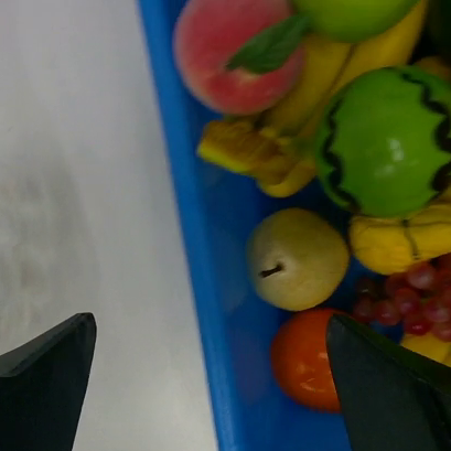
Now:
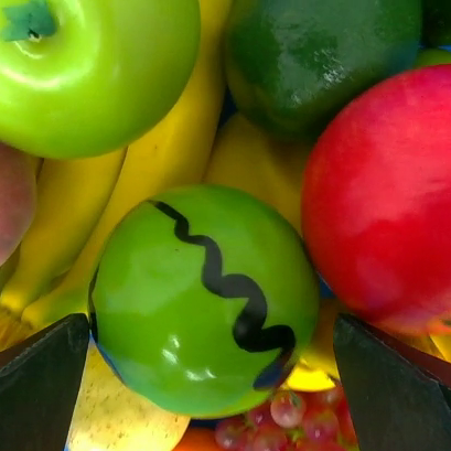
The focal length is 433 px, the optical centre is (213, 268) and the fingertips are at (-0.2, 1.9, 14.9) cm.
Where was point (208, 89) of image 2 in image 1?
[417, 23]
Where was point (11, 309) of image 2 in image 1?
[267, 138]
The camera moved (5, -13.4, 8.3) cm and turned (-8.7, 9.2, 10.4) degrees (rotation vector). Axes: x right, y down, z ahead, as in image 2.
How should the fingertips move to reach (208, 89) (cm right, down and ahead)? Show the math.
Same point in image 1: (417, 23)
Lens distortion: small
With the camera's turn undone = (417, 23) rotated by (8.7, -9.2, -10.4) degrees = (300, -85)
Disparity in y = -85 - 89 = -174 px
Pixels from centre = -85 - 268 = -353 px
Depth = (focal length · move down - pixels from centre · move ahead) / disparity = (433 · (-13.4) - (-353) · 8.3) / (-174) = (-5802.2 - (-2929.9)) / (-174) = -2872.3 / (-174) = 16.5 cm
Right of the camera = (x - centre x) · depth / focal length = (208 - 213) · 16.5 / 433 = -0.2 cm
Down from the camera = (y - centre y) · depth / focal length = (89 - 268) · 16.5 / 433 = -6.8 cm
From the fingertips = (right, down, depth) - fingertips = (-0.2, -6.8, 16.5) - (-0.2, 1.9, 14.9) = (0.0, -8.7, 1.6) cm
Is that point where the fingertips would close? no
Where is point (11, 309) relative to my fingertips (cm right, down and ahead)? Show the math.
Same point in image 1: (267, 138)
Lens distortion: small
With the camera's turn undone = (267, 138) rotated by (8.7, -9.2, -10.4) degrees = (167, 61)
Disparity in y = 61 - 309 = -248 px
Pixels from centre = 61 - 268 = -207 px
Depth = (focal length · move down - pixels from centre · move ahead) / disparity = (433 · (-13.4) - (-207) · 8.3) / (-248) = (-5802.2 - (-1718.1)) / (-248) = -4084.1 / (-248) = 16.5 cm
Right of the camera = (x - centre x) · depth / focal length = (11 - 213) · 16.5 / 433 = -7.7 cm
Down from the camera = (y - centre y) · depth / focal length = (309 - 268) · 16.5 / 433 = 1.6 cm
From the fingertips = (right, down, depth) - fingertips = (-7.7, 1.6, 16.5) - (-0.2, 1.9, 14.9) = (-7.5, -0.3, 1.6) cm
Is that point where the fingertips would close? no
